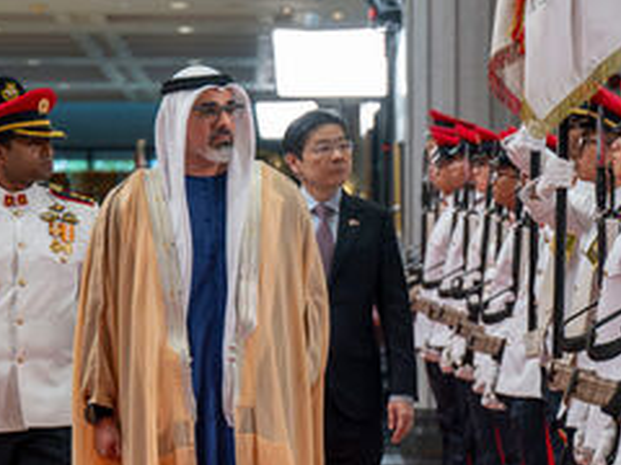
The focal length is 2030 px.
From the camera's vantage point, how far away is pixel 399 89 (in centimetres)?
1491

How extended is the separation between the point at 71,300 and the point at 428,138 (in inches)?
215

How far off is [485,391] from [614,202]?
187 centimetres

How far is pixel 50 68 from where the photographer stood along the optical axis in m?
31.7

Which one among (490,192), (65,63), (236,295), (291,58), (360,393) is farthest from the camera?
(65,63)

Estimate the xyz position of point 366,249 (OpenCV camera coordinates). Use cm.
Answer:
(17, 5, 616)

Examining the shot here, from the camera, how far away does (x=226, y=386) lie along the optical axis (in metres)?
4.82

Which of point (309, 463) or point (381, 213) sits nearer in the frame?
point (309, 463)

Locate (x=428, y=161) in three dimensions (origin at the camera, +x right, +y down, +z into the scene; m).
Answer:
(0.58, -0.35, 10.08)

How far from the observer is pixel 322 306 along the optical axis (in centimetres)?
509

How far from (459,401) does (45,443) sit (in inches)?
150

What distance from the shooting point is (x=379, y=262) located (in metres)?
6.15

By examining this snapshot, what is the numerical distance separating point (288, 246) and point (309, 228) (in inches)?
4.0

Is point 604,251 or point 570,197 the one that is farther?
point 570,197

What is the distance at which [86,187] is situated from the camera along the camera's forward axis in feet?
98.6

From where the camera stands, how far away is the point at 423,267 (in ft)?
33.9

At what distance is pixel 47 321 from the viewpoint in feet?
18.9

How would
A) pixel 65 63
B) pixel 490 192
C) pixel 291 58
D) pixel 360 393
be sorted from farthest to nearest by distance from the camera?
pixel 65 63 > pixel 291 58 > pixel 490 192 > pixel 360 393

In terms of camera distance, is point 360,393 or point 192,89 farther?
point 360,393

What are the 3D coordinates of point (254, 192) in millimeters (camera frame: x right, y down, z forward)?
(-135, -98, 4981)

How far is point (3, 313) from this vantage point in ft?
19.0

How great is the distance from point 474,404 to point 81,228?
10.1 feet

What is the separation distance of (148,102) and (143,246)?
3330 centimetres
